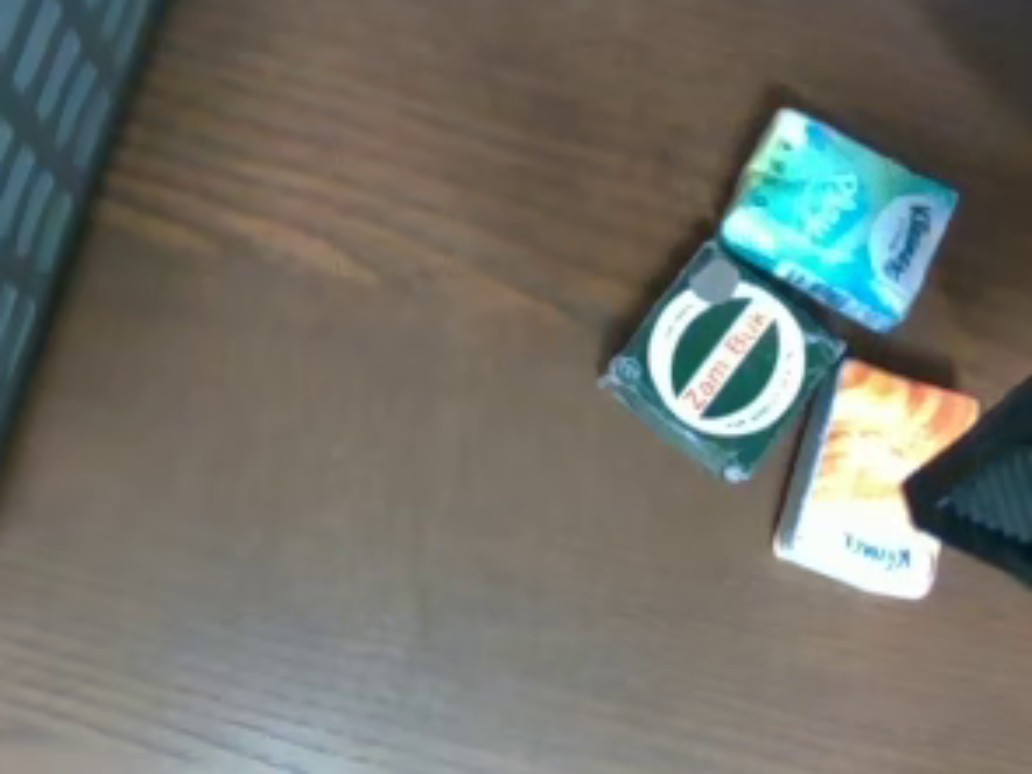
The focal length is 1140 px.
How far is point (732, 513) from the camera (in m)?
0.423
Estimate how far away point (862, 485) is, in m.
0.397
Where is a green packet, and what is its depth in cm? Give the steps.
Position in the image: (732, 355)
Edges: (669, 435), (782, 292)
Apparent span = sqrt((782 - 669)^2 + (435 - 292)^2) = 182 px
Physical span: about 6.5 cm
Distance from the camera = focal length * physical span / apparent span = 1140 * 6.5 / 182 = 40.7 cm
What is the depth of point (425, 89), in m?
0.427
